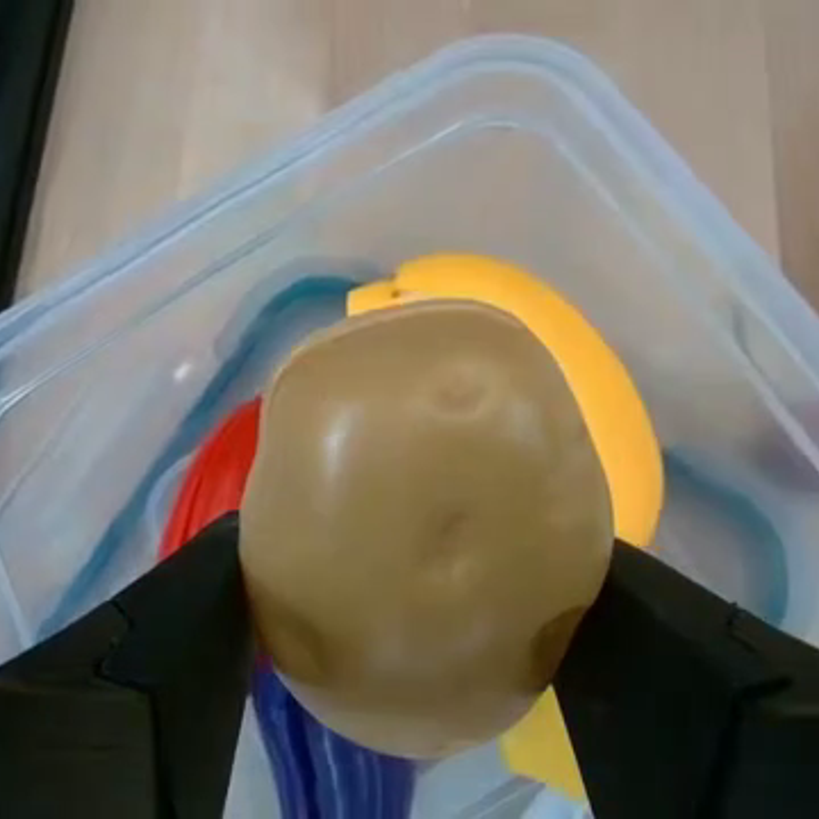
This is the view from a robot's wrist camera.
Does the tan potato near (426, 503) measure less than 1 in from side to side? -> no
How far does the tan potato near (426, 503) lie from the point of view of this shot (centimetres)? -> roughly 7.5 cm
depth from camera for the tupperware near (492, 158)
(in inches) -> roughly 9.1 in
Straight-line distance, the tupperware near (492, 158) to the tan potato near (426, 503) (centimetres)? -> roughly 18.6 cm
